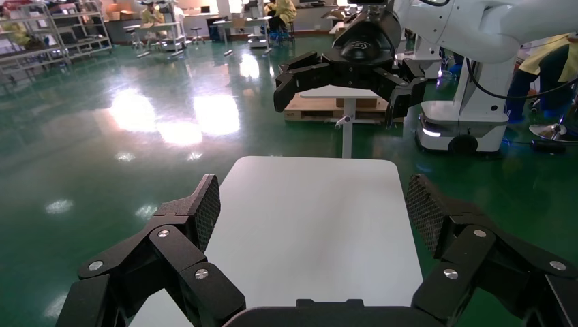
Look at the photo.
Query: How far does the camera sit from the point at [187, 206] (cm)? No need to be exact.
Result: Around 13 cm
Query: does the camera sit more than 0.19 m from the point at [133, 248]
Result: No
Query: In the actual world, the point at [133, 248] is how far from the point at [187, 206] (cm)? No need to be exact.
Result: Around 3 cm
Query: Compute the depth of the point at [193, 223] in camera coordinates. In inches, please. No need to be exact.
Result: Around 5 in
